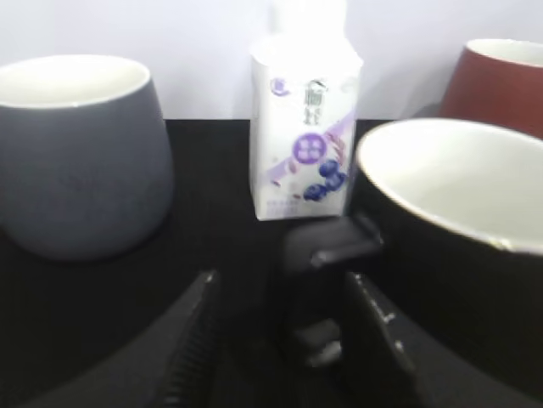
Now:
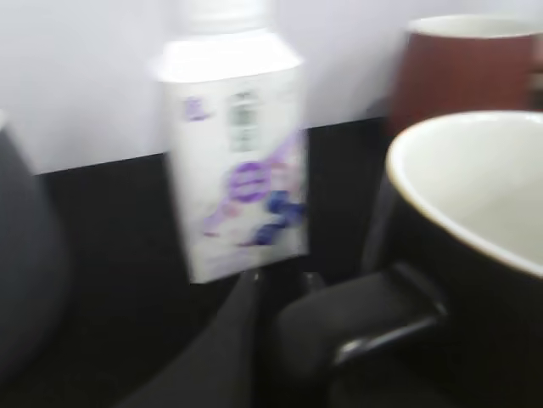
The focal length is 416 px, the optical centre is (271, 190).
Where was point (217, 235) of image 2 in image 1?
[280, 185]
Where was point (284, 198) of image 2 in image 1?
[333, 166]
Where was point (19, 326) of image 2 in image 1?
[141, 217]
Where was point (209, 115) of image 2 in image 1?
[290, 94]
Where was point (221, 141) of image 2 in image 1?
[295, 114]
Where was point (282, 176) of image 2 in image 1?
[334, 149]
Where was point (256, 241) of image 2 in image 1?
[307, 196]
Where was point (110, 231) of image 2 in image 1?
[197, 173]
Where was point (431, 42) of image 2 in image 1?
[482, 61]
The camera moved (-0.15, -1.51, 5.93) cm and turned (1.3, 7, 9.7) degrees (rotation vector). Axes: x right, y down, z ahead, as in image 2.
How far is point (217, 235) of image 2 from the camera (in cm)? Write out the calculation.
Match in image 1: (280, 185)
Lens distortion: small
Without the rotation = (280, 185) rotated by (-1.3, -7, -9.7) degrees = (229, 197)
Shift in y = 197 − 235 = -38 px
Pixels from centre = 197 − 190 = 7 px
Depth = (focal length × move down − pixels from centre × move ahead) ÷ shift = (416 × (-1.51) − 7 × 5.93) ÷ (-38) = (-628.16 − 41.51) ÷ (-38) = -669.67 ÷ (-38) = 17.6 cm
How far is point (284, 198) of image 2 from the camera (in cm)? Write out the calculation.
Match in image 1: (333, 166)
Lens distortion: small
Without the rotation = (333, 166) rotated by (-1.3, -7, -9.7) degrees = (278, 170)
Shift in y = 170 − 198 = -28 px
Pixels from centre = 170 − 190 = -20 px
Depth = (focal length × move down − pixels from centre × move ahead) ÷ shift = (416 × (-1.51) − (-20) × 5.93) ÷ (-28) = (-628.16 − (-118.6)) ÷ (-28) = -509.56 ÷ (-28) = 18.2 cm
